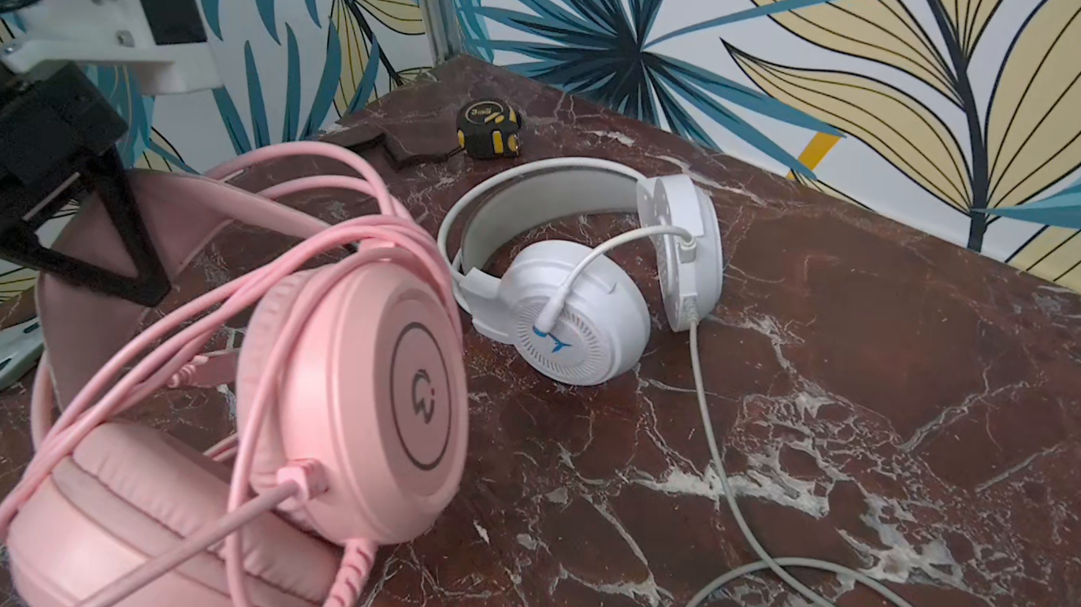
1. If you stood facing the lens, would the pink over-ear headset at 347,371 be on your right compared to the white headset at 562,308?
yes
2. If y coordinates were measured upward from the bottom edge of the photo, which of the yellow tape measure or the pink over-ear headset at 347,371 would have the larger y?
the yellow tape measure
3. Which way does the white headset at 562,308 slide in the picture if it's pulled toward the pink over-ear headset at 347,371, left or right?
left
